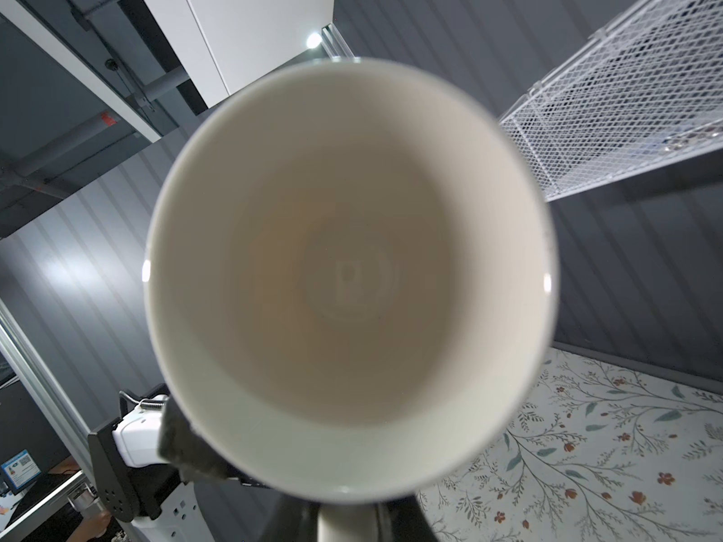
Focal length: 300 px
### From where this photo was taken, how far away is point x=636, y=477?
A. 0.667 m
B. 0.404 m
B

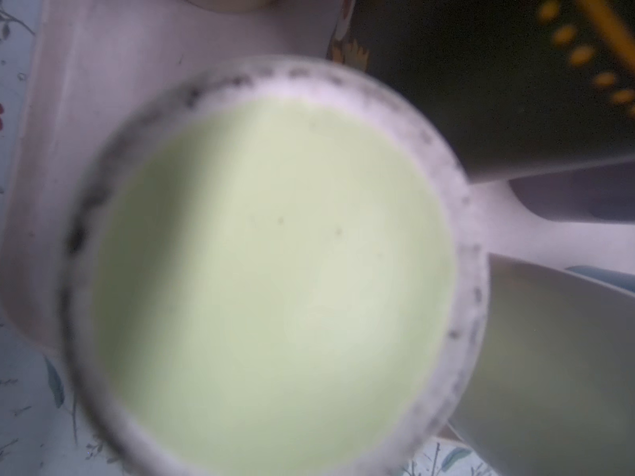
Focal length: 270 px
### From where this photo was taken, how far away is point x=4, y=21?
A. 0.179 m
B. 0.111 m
B

